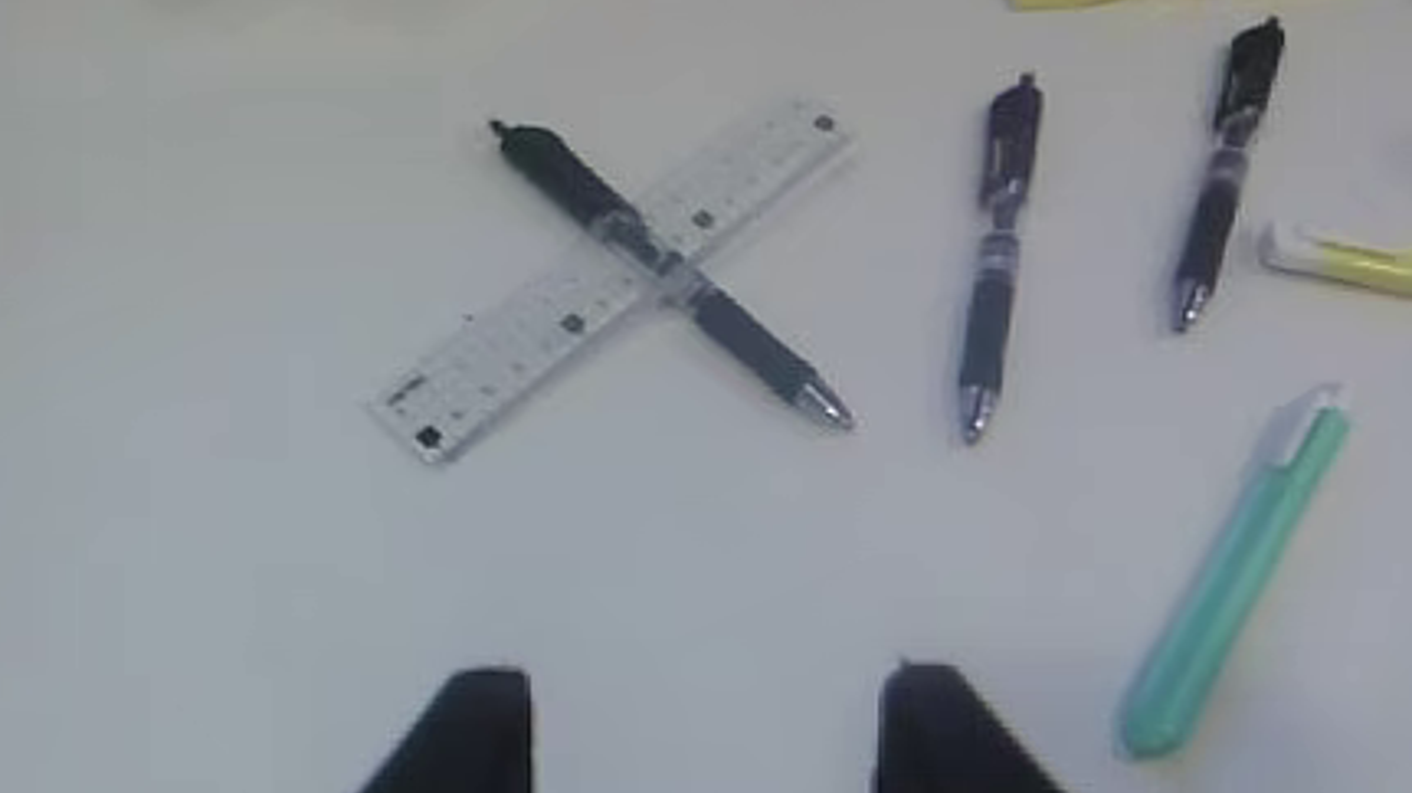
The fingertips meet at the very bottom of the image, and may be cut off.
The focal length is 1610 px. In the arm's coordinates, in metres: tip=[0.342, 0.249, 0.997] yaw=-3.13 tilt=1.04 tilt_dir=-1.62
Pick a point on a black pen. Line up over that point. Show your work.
Black pen: pixel (532, 152)
Where the gripper would land: below the image
Offset right in the image ≈ -0.024 m
Offset up in the image ≈ 0.290 m
Image right, in the arm's axes = (cos(yaw), sin(yaw)) = (cos(-3.13), sin(-3.13)) = (-1.000, -0.012)
Image up, in the arm's axes = (-sin(yaw), cos(yaw)) = (0.012, -1.000)
Move = offset right × image right + offset up × image up = -0.024 × (-1.000, -0.012) + 0.290 × (0.012, -1.000) = (0.027, -0.290) m
Target = tip + move = (0.342, 0.249) + (0.027, -0.290) = (0.369, -0.041) m
Distance to move = √(0.027² + (-0.290)²) = 0.291 m
Lined up to begin with (within 0.02 m)? 0.291 ≥ 0.02, so no
